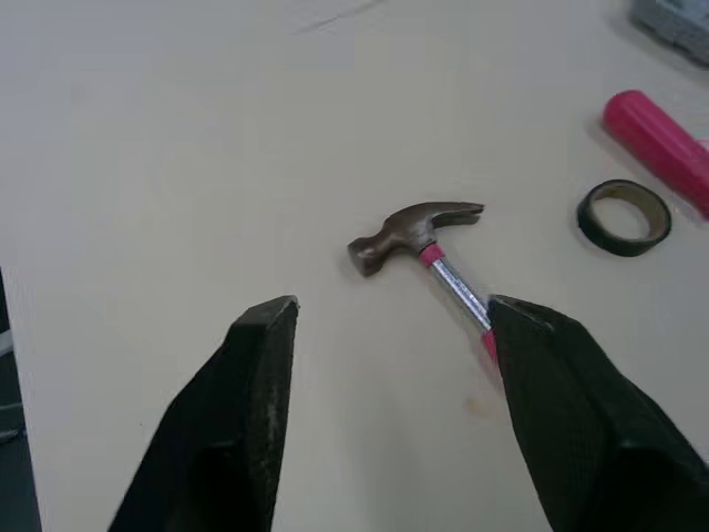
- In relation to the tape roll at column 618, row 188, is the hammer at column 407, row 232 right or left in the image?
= left
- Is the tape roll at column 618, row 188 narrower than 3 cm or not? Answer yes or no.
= No.
